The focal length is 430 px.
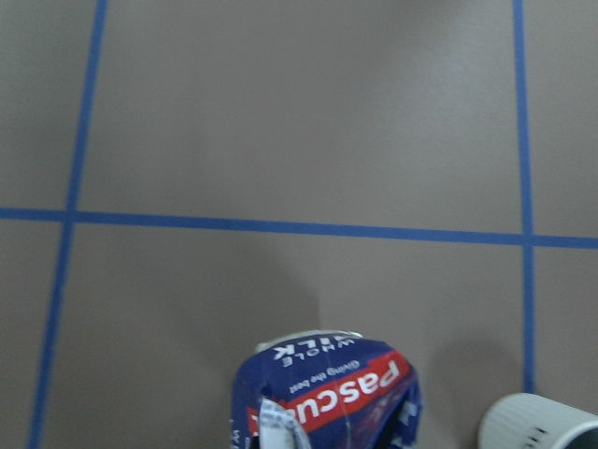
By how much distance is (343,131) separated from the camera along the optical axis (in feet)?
1.283

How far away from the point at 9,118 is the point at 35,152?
0.040 m

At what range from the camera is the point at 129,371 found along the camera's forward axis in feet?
1.162

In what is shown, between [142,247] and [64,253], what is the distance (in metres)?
0.065

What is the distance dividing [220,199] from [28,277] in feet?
0.563

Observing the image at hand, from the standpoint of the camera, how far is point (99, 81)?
39.2cm

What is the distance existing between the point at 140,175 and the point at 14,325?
160mm

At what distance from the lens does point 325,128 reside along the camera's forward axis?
1.282 feet

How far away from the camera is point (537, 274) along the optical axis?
377mm

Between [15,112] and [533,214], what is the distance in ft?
1.537

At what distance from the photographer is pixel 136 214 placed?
373mm

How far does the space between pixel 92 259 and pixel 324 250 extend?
0.644 ft

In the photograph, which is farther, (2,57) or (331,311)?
(2,57)

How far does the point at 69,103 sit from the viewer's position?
15.26 inches

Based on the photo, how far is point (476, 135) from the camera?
39.5 cm

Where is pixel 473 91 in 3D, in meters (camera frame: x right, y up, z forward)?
(0.160, 0.125, 0.401)

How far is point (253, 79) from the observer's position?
396 millimetres

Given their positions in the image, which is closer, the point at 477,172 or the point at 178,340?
the point at 178,340

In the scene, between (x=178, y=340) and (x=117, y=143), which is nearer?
(x=178, y=340)

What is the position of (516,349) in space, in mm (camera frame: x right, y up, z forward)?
(183, -103, 367)

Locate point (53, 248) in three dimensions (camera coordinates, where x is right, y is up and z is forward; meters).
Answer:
(-0.208, -0.018, 0.367)
